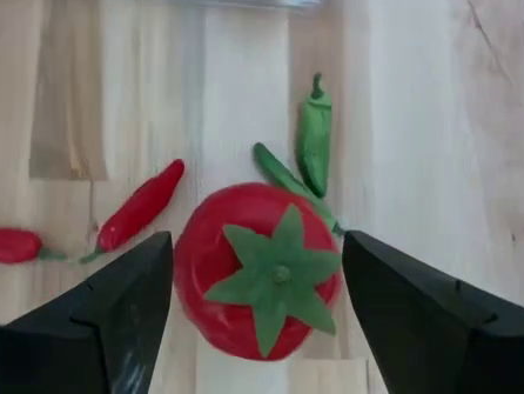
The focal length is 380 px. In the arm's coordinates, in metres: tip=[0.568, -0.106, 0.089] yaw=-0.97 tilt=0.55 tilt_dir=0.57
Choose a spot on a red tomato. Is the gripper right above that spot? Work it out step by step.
Red tomato: pixel (256, 269)
Going straight down, the gripper lands at: (256, 250)
Error right in the picture ≈ 0.000 m
Error up in the picture ≈ -0.006 m
Picture right, in the arm's axes = (cos(yaw), sin(yaw)) = (cos(-0.97), sin(-0.97)) = (0.565, -0.825)
Picture up, in the arm's axes = (-sin(yaw), cos(yaw)) = (0.825, 0.565)
Move = error right × picture right + error up × picture up = 0.000 × (0.565, -0.825) + (-0.006) × (0.825, 0.565) = (-0.005, -0.003) m
Goal = tip + move = (0.568, -0.106) + (-0.005, -0.003) = (0.563, -0.109) m
Distance to move = √((-0.005)² + (-0.003)²) = 0.006 m
Lined up (within 0.02 m)? 0.006 < 0.02, so yes
